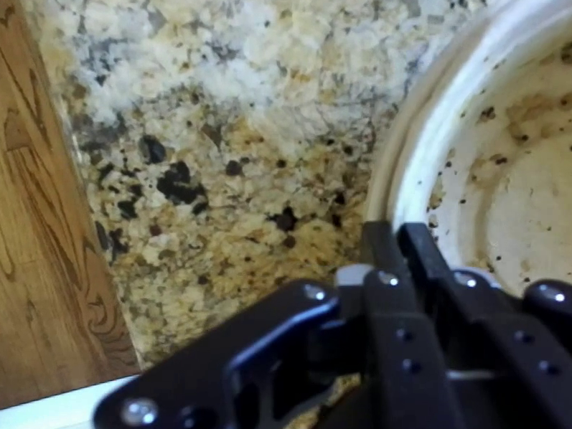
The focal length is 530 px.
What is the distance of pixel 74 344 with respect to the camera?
1.241 metres

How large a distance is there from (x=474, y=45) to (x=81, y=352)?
1.267 metres

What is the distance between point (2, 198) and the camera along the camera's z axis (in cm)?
118.0

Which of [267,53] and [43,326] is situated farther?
[43,326]

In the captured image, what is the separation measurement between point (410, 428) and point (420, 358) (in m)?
0.020

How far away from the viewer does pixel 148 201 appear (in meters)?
0.239

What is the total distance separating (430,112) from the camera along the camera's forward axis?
162 mm

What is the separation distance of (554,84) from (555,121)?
0.058 ft

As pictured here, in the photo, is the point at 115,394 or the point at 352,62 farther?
the point at 352,62

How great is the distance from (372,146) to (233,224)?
0.072 meters

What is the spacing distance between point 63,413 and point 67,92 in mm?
1131

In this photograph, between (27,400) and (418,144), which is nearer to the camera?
(418,144)

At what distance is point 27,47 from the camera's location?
112.2 cm

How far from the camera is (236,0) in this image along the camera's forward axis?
0.224 m

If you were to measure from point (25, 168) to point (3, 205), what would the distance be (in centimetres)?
9.7

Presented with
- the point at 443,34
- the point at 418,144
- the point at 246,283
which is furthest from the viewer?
the point at 246,283

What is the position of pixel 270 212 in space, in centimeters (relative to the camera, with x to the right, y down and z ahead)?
(-0.7, -0.1, 24.0)

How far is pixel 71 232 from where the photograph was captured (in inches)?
46.98

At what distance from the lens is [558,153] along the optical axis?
0.210 m

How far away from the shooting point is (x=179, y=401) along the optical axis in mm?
87

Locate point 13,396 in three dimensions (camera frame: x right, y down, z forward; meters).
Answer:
(-0.643, 0.431, 1.265)

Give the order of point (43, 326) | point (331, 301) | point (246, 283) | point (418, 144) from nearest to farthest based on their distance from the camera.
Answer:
point (331, 301), point (418, 144), point (246, 283), point (43, 326)

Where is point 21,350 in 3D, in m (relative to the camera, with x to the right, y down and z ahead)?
(-0.613, 0.317, 1.244)
